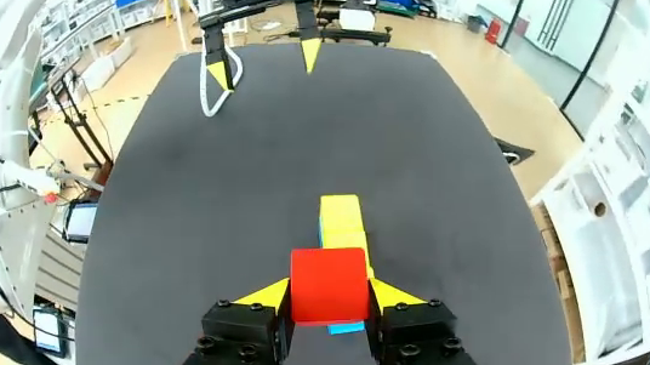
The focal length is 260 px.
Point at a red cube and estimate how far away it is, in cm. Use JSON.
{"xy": [329, 283], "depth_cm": 9.6}
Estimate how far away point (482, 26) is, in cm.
332.7
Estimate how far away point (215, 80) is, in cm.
43.5
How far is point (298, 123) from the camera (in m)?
0.382
